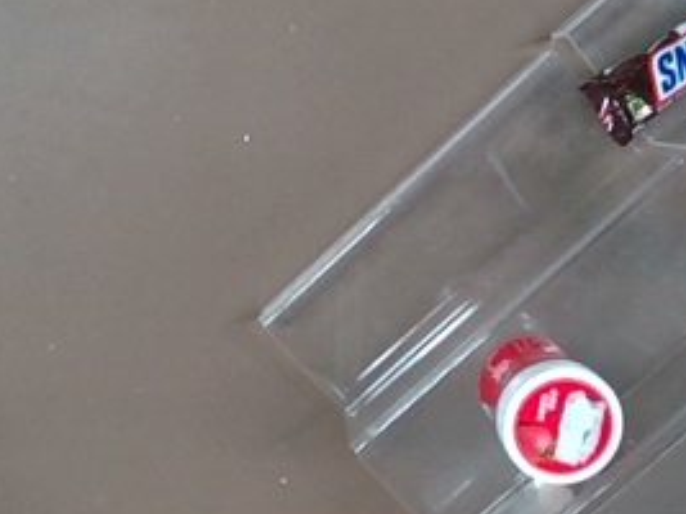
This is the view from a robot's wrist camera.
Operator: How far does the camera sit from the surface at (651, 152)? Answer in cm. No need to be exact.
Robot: approx. 59 cm
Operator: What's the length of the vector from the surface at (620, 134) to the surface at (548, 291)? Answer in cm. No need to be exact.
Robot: approx. 11 cm
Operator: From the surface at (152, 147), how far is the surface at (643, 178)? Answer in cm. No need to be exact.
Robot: approx. 29 cm
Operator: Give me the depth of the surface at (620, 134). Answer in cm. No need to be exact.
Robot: approx. 53 cm
